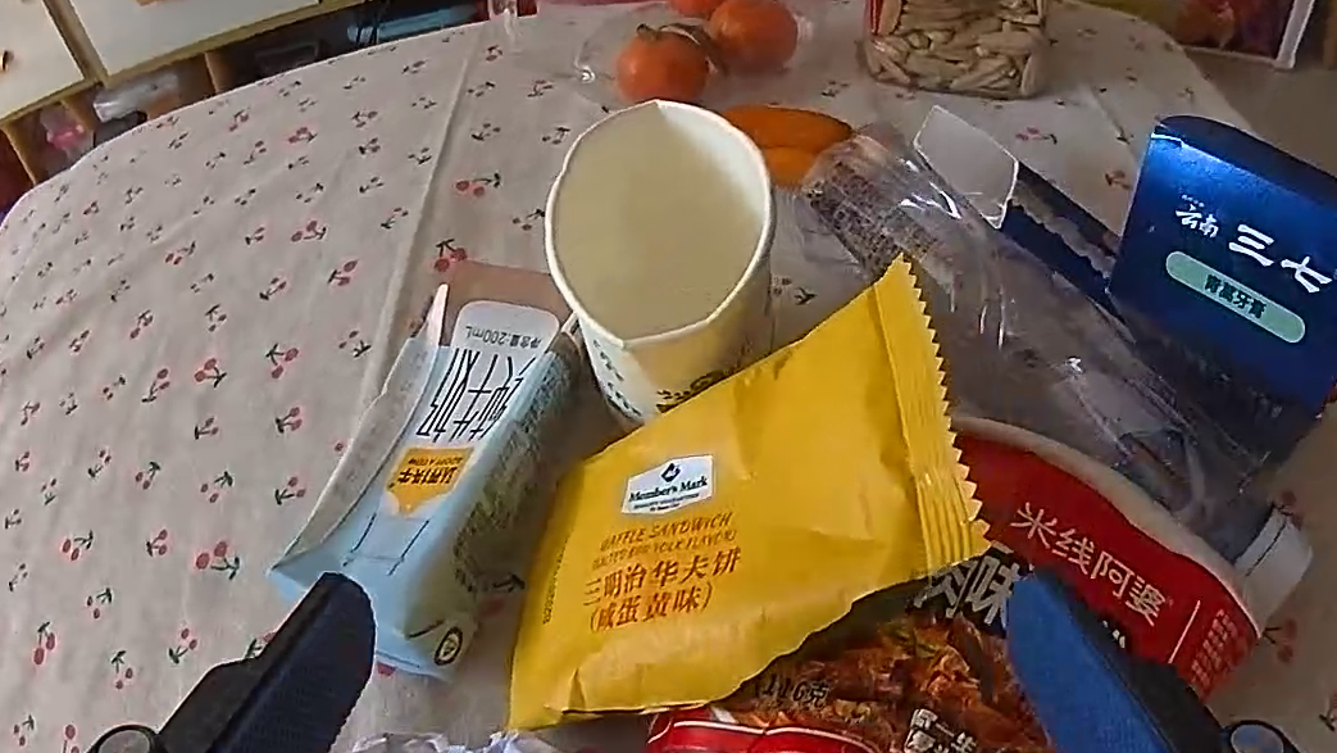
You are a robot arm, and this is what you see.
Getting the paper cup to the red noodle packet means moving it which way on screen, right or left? right
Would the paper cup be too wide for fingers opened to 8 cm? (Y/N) N
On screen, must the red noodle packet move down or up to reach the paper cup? up
